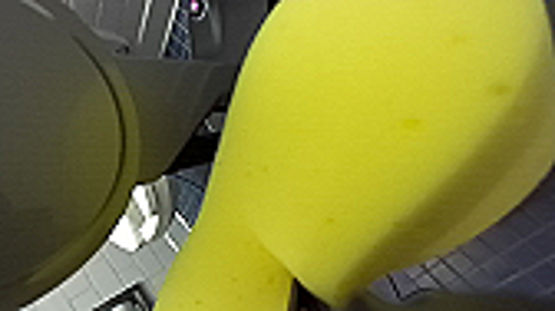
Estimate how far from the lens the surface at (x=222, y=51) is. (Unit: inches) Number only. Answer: 23.3
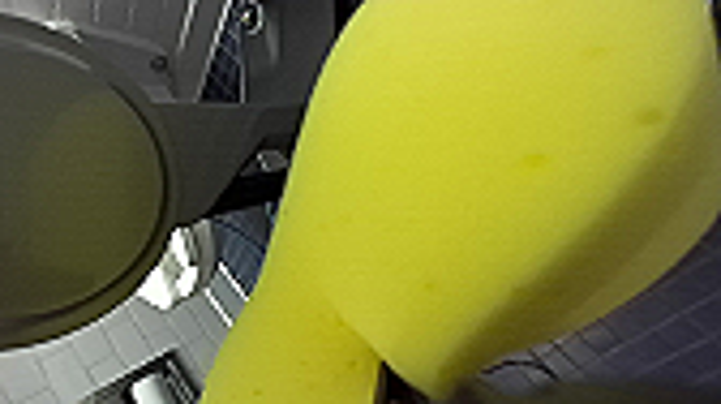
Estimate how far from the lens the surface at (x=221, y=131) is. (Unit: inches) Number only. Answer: 9.7
